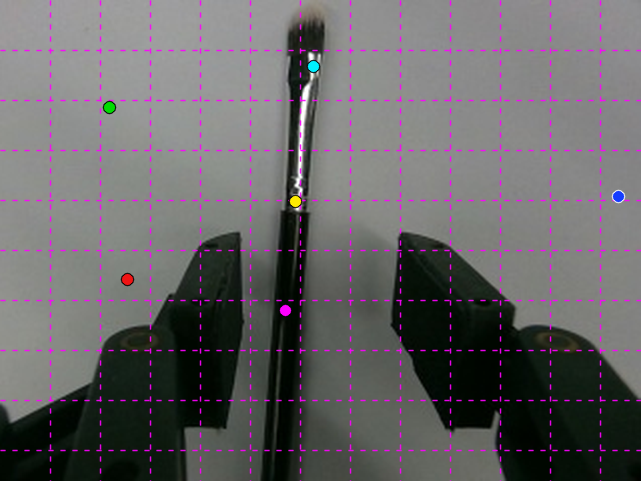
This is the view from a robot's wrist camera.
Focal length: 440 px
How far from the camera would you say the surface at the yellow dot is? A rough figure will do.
0.11 meters
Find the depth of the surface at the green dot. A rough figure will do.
0.11 meters
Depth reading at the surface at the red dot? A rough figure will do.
0.11 meters
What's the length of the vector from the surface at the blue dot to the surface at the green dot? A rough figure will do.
0.14 meters
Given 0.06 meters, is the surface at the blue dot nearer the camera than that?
No
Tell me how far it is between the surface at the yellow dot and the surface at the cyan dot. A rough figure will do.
0.04 meters
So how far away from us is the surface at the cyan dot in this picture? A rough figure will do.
0.11 meters
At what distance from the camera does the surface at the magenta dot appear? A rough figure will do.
0.11 meters
